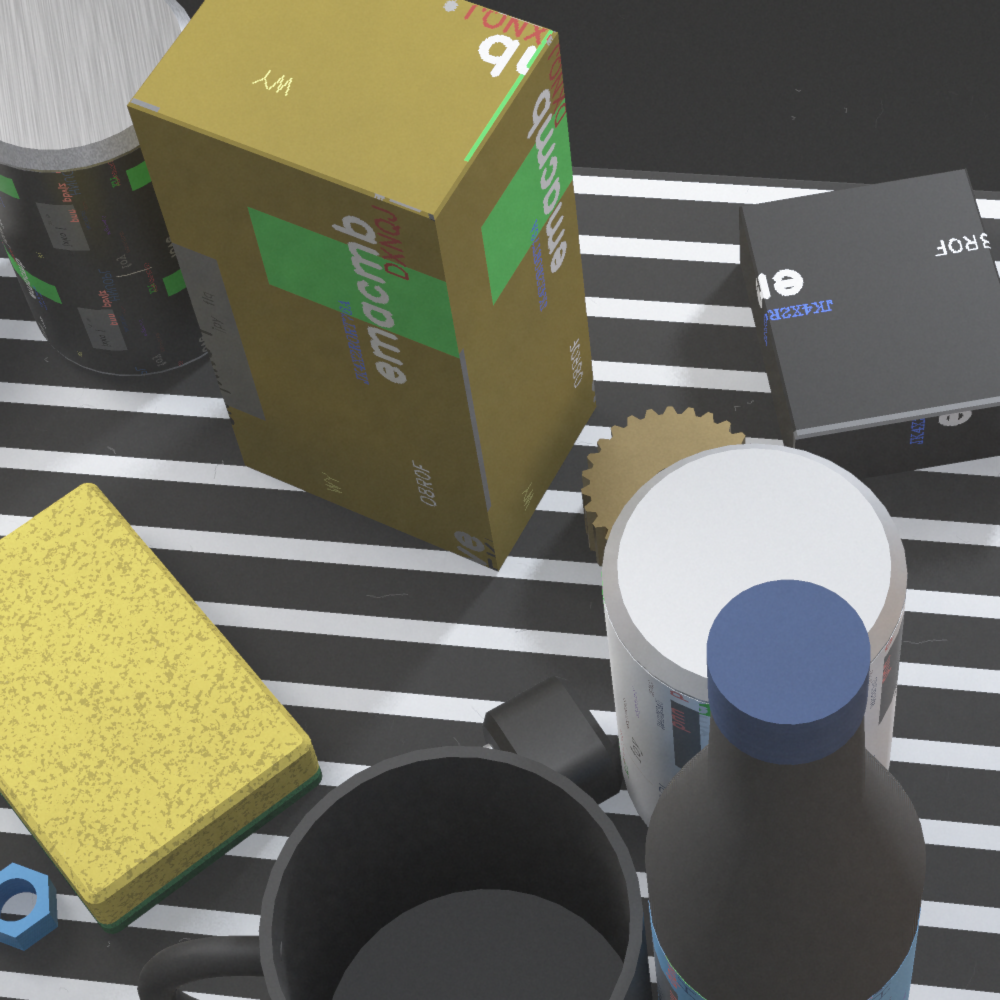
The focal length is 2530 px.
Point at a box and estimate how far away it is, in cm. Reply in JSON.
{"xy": [878, 322], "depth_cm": 74.4}
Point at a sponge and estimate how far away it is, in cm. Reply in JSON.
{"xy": [129, 715], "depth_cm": 70.4}
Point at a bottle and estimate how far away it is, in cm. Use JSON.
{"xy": [785, 820], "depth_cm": 49.2}
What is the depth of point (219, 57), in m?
0.633
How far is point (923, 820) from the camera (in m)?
0.693
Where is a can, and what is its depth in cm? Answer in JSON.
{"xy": [89, 184], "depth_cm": 70.9}
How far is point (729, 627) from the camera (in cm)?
46.8
